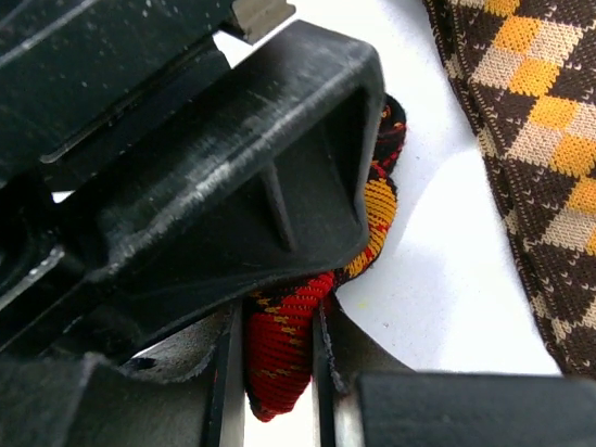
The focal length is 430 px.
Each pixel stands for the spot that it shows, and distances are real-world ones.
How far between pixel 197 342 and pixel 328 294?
0.04m

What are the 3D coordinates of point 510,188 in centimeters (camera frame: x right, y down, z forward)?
(6.9, -1.1, 13.7)

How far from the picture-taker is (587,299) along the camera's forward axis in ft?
0.42

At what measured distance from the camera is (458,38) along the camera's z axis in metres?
0.14

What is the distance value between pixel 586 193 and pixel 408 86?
0.07 m

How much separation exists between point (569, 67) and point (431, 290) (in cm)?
8.5

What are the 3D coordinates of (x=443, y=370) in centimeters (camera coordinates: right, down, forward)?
(5.2, 5.2, 14.8)

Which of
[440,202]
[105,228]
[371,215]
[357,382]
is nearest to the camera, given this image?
[357,382]

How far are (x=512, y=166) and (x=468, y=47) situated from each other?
44 millimetres

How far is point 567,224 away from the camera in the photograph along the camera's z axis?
0.13m

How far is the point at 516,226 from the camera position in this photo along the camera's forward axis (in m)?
0.14

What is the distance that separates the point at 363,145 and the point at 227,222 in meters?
0.03

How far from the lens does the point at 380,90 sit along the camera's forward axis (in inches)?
2.87

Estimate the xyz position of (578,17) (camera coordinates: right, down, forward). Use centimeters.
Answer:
(9.0, -6.6, 13.6)

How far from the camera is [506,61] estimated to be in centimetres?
14.2

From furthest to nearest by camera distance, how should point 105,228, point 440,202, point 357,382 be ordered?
point 440,202 > point 105,228 > point 357,382

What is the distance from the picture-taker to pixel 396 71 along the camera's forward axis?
0.16 m

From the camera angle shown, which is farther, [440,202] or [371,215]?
[440,202]

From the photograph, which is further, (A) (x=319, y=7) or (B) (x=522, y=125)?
(A) (x=319, y=7)

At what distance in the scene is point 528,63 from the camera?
140mm

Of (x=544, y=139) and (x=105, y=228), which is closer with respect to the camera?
(x=105, y=228)

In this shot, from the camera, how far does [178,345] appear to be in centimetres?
8.3

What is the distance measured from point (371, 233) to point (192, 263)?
0.07 m
